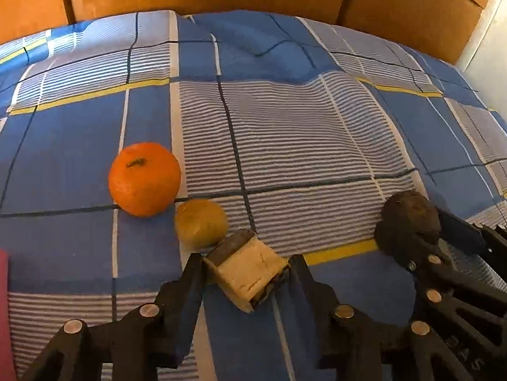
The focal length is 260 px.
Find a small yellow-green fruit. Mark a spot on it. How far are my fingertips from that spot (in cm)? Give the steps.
Where the fingertips would meet: at (244, 260), depth ≈ 13.1 cm
Small yellow-green fruit: at (201, 223), depth ≈ 11.9 cm
Ahead = object depth - fingertip depth = 11.9 - 13.1 = -1.2 cm
Right of the fingertips ≈ -2.0 cm
Down from the fingertips ≈ -2.0 cm
Total distance = sqrt(ahead^2 + right^2 + down^2) = sqrt((-1.2)^2 + (-2.0)^2 + (-2.0)^2) = 3.1 cm
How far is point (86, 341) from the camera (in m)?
0.06
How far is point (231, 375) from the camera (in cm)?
9.9
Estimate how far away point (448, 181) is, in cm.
18.4
